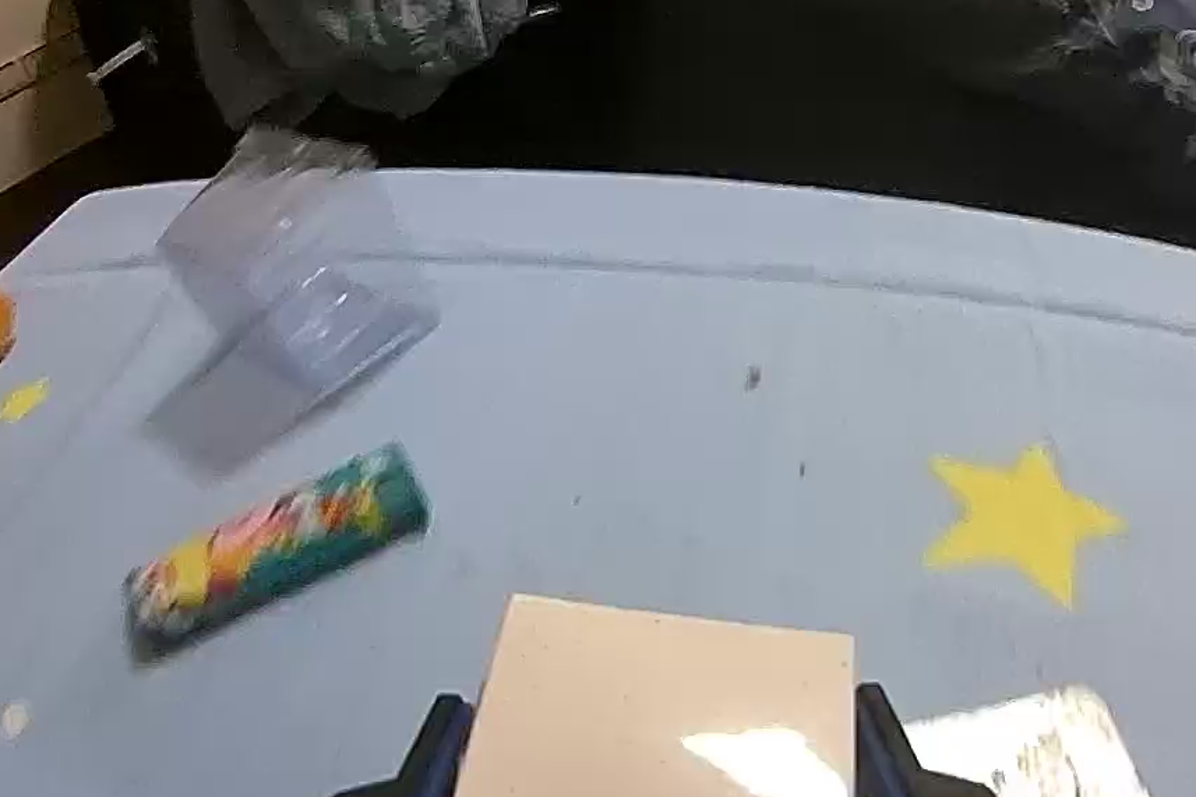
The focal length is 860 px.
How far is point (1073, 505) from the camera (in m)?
0.195
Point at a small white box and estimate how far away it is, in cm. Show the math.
Location: (662, 753)
Opposite edges: (471, 732), (856, 780)
Size in the image = √((856 - 471)² + (780 - 732)²) = 388 px
Physical size ≈ 4.9 cm
Distance from the camera = focal length × physical size / size in the image = 860 × 4.9 / 388 = 10.9 cm
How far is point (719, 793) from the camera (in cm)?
10.0
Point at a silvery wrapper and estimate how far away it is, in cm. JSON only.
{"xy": [1066, 794], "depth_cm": 13.8}
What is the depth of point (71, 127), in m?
1.544
